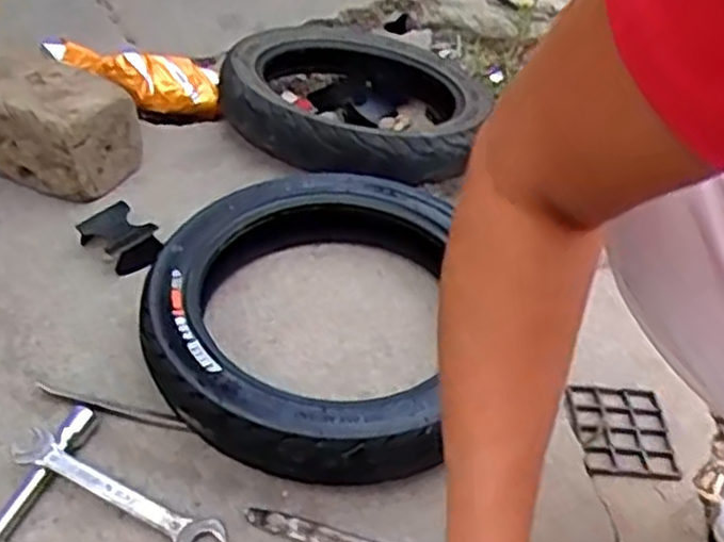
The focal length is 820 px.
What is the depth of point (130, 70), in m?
0.989
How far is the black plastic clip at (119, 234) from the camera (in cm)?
83.9
